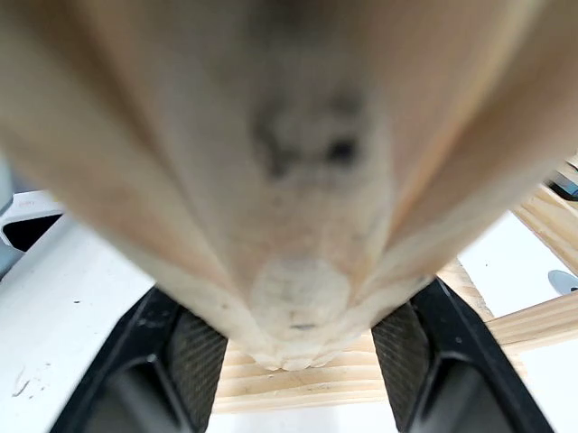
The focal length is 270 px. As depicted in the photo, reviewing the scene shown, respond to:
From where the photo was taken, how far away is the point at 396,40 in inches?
1.34

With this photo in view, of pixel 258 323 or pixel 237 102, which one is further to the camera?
pixel 258 323

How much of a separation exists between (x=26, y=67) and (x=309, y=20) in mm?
37

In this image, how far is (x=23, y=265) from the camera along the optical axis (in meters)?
0.213

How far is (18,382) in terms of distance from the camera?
0.160 metres

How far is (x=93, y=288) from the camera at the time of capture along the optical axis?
21.1 centimetres

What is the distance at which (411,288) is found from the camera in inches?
2.51

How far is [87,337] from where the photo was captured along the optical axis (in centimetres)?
18.6

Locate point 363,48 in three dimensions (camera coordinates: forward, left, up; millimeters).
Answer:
(34, -9, 22)

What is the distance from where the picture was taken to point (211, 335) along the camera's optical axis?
0.230 ft

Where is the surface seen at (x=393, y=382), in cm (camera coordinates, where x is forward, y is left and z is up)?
(7.0, -2.5, -4.0)

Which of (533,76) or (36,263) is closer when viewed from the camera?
(533,76)

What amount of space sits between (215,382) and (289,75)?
0.075 metres

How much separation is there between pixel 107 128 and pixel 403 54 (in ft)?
0.137

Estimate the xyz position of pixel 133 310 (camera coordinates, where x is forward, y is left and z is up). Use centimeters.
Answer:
(6.2, 3.6, -1.9)

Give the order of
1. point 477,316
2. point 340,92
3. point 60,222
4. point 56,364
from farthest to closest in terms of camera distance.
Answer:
point 60,222 > point 56,364 > point 477,316 > point 340,92

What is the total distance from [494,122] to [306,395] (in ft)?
0.581

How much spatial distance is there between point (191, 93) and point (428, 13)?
32 mm

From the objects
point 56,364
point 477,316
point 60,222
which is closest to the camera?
point 477,316

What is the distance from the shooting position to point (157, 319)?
0.196 ft

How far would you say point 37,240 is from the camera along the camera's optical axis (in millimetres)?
231

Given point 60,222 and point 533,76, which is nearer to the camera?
point 533,76
